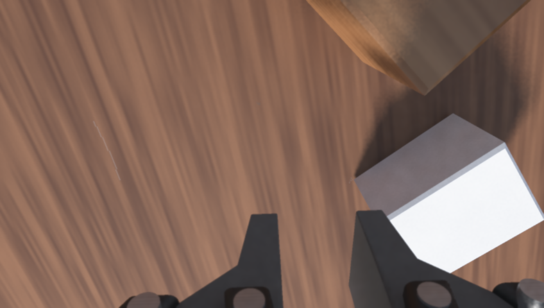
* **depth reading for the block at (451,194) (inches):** 4.5
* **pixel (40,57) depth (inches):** 4.9
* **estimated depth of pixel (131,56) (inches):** 5.0
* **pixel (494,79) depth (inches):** 5.3
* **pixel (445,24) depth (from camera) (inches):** 2.9
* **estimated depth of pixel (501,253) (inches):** 6.6
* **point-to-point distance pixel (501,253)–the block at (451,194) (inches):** 3.1
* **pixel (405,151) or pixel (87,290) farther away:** pixel (87,290)
